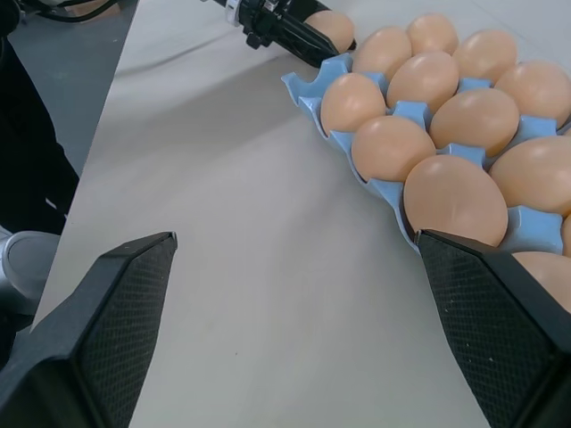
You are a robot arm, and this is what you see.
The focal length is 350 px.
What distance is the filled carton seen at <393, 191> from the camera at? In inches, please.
7.2in
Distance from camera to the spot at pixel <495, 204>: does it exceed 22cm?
No
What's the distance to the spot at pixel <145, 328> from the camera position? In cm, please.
7.7cm
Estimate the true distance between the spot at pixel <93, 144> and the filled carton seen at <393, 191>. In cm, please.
23.1cm
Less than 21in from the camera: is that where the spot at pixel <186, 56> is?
Yes
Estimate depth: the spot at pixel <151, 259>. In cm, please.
8.4cm
